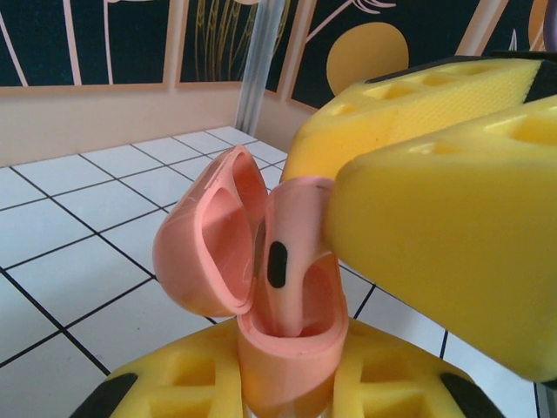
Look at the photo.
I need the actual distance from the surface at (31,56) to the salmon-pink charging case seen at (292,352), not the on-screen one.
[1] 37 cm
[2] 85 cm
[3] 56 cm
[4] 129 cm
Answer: [3]
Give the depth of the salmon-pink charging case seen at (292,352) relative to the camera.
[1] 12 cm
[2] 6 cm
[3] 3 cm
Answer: [2]
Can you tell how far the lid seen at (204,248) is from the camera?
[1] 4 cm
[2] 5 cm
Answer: [2]
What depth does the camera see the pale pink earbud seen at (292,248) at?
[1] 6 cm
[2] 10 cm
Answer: [1]
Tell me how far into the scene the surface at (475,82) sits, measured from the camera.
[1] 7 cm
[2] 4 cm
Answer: [1]
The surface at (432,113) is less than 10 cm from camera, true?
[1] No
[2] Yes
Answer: [2]
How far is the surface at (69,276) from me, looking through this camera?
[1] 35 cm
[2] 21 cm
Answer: [1]
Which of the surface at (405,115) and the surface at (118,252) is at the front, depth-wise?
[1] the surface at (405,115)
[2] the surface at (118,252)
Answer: [1]
